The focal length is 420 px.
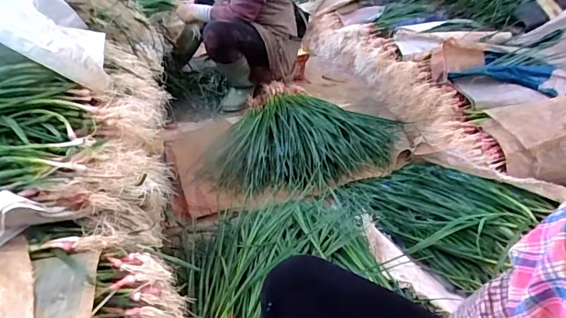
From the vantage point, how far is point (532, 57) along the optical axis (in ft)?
4.842

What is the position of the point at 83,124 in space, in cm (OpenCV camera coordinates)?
(-35.8, -6.2, 76.3)

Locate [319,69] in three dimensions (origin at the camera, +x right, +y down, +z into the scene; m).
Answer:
(0.184, -0.453, 2.139)

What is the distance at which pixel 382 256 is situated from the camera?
3.038 feet

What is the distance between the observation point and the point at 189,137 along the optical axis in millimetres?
1567

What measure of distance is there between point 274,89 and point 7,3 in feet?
3.447

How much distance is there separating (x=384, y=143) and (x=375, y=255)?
586mm

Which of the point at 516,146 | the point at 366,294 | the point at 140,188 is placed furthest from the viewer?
the point at 516,146

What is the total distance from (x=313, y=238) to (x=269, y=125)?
66.3cm

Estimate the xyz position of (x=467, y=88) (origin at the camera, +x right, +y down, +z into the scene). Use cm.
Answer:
(60.3, -23.1, 138.9)

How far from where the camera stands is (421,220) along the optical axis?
106.6 cm

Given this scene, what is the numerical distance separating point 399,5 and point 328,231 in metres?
1.656

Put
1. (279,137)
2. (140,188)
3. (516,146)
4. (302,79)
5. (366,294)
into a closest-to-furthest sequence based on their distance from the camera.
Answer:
(366,294), (140,188), (516,146), (279,137), (302,79)

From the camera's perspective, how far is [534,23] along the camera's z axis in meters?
1.955

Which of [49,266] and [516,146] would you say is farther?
[516,146]

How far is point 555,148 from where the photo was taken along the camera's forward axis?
120.3cm

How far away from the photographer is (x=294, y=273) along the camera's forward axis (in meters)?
0.584

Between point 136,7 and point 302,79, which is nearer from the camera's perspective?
point 136,7

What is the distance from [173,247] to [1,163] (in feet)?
1.879

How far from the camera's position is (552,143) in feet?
3.945

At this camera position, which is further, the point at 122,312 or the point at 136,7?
the point at 136,7

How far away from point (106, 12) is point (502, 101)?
1.191 metres

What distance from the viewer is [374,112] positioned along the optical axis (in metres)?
1.733
